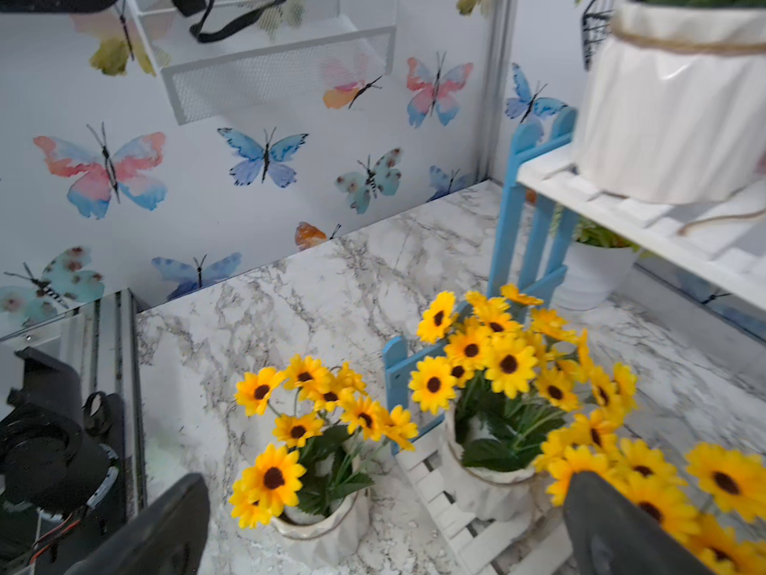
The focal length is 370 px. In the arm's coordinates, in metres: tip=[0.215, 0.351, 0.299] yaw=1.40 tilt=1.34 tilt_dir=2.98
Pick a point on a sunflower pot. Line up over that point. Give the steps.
Sunflower pot: pixel (492, 495)
Going straight down, the gripper lands: below the picture
Gap right in the picture ≈ 0.080 m
Gap up in the picture ≈ 0.087 m
Picture right, in the arm's axes = (cos(yaw), sin(yaw)) = (cos(1.40), sin(1.40)) = (0.170, 0.985)
Picture up, in the arm's axes = (-sin(yaw), cos(yaw)) = (-0.985, 0.170)
Move = gap right · picture right + gap up · picture up = 0.080 · (0.170, 0.985) + 0.087 · (-0.985, 0.170) = (-0.072, 0.094) m
New position = tip + move = (0.215, 0.351) + (-0.072, 0.094) = (0.143, 0.445) m
Length of the move = √((-0.072)² + 0.094²) = 0.118 m
Lined up already (within 0.02 m)? 0.118 ≥ 0.02, so no
